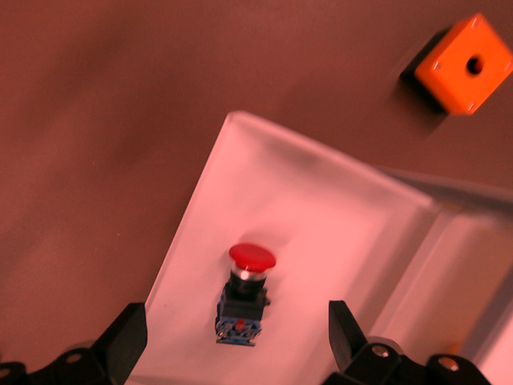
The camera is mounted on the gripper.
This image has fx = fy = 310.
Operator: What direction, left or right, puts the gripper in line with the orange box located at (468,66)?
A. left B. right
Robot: B
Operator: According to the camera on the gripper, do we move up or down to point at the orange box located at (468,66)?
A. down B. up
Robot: B
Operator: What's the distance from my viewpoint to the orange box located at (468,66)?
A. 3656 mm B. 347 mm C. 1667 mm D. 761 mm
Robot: B
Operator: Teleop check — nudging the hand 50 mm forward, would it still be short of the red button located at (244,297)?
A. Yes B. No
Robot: A
